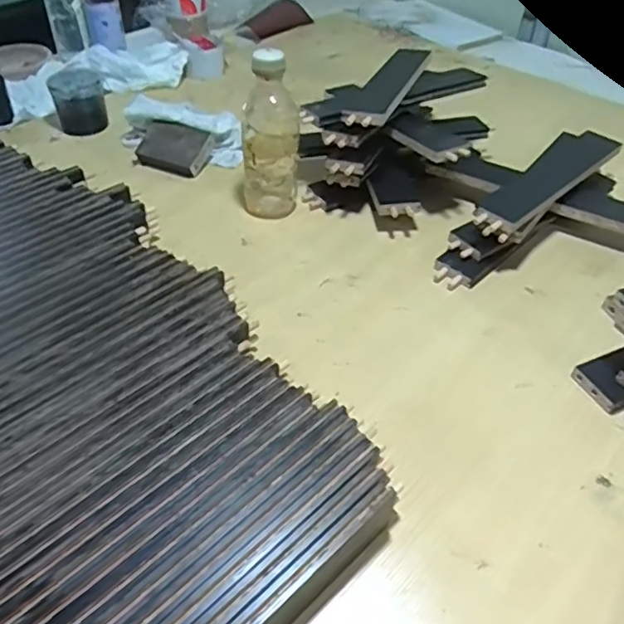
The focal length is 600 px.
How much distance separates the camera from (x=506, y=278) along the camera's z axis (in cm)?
75.0

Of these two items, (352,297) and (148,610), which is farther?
(352,297)

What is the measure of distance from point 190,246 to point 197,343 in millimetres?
234

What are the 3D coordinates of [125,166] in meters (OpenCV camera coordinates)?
(-0.280, -0.219, 0.903)

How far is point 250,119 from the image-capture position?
0.755m

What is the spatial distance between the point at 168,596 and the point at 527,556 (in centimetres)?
28.7

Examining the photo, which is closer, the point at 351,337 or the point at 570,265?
the point at 351,337

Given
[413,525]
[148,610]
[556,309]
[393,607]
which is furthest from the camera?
[556,309]

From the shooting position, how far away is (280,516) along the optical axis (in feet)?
1.501

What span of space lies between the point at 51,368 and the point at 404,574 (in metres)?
0.358

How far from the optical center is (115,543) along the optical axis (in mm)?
435

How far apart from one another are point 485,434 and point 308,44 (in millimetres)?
1058

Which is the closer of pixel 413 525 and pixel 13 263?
pixel 413 525

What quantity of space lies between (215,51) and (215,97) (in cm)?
8.9

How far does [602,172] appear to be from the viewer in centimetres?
91.2

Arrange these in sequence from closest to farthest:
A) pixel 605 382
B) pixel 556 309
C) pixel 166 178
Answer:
pixel 605 382 < pixel 556 309 < pixel 166 178

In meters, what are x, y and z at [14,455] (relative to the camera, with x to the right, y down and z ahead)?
(-0.239, 0.116, 0.482)

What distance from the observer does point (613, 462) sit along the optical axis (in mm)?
560

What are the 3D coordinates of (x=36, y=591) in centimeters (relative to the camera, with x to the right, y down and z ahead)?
(-18.8, 19.0, 40.9)

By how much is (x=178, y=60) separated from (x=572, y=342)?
2.817ft

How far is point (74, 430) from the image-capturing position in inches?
19.82

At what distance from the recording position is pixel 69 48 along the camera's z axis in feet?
4.086

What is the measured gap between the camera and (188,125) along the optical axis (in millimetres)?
897
